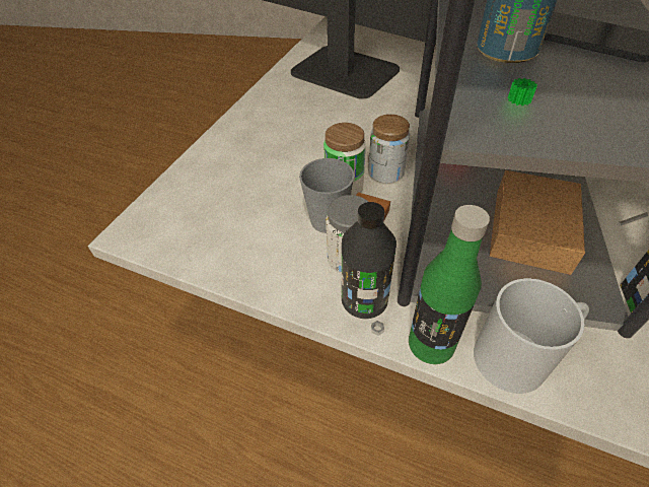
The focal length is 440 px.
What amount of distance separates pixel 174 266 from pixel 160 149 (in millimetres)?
1842

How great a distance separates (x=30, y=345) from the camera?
5.125 ft

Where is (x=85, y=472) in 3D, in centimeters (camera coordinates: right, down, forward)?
(-69.7, 66.7, 128.2)

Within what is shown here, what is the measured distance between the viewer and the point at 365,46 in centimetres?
112.7

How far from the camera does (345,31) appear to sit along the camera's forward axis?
93.4cm

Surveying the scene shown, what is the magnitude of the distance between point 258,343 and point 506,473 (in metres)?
0.862

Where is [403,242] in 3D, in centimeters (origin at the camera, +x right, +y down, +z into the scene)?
(12.2, -0.1, 68.1)

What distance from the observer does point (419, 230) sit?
1.606 feet

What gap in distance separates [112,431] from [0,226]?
119.2cm

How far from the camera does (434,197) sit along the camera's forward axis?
0.724m

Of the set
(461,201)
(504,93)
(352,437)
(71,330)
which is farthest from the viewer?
(71,330)

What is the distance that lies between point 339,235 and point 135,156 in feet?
6.604

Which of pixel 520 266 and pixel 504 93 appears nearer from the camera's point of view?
pixel 504 93

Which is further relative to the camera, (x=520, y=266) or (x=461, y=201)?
(x=461, y=201)

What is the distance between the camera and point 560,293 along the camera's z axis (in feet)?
1.597

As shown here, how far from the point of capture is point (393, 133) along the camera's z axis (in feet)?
2.286

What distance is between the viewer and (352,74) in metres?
1.012

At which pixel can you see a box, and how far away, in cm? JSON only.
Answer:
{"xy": [538, 222], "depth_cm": 61.5}

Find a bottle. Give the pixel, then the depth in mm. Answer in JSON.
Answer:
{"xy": [449, 289], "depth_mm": 438}

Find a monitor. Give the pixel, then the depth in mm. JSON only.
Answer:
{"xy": [342, 42], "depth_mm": 955}
